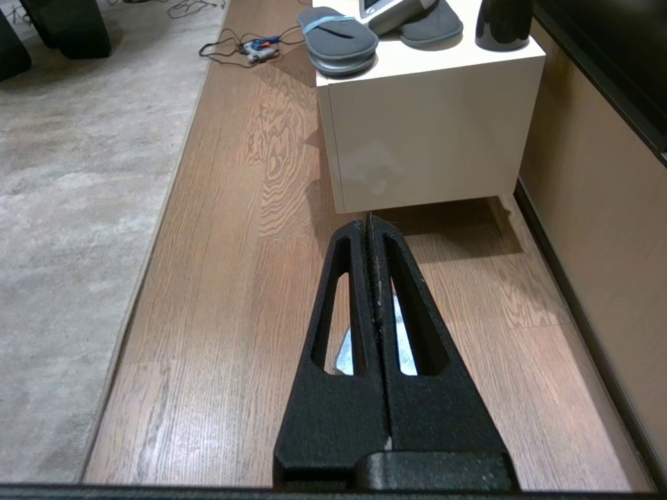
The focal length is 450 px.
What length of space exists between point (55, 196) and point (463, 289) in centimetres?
116.5

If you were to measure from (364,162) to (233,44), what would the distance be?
1322mm

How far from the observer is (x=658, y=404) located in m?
0.639

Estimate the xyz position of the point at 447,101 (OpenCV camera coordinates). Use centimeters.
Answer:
(19.7, -26.5, 79.0)

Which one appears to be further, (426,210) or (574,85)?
(426,210)

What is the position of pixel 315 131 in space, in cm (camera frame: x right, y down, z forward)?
(-6.4, -37.2, 138.9)

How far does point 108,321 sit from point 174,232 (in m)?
0.281

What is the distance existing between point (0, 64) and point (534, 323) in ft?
7.315

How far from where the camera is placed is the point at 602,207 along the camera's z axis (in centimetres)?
73.2

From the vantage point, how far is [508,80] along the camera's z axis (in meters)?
0.773

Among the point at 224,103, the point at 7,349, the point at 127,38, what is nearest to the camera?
the point at 7,349

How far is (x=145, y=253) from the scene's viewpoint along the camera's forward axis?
1091 mm

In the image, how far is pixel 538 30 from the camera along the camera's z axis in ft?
2.862

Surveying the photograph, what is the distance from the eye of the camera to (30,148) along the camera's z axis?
1475mm

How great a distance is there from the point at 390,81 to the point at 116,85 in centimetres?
141.2

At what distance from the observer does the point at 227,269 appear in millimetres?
1033

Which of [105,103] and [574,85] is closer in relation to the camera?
[574,85]

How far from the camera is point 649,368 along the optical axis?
0.651 m

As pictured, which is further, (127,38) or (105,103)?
(127,38)

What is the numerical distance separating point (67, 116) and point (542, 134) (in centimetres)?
159.0

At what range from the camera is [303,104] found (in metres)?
1.497

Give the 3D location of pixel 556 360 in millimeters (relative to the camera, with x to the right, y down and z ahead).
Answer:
(402, 200, 811)

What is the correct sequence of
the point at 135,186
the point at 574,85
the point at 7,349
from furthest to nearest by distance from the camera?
the point at 135,186 → the point at 7,349 → the point at 574,85
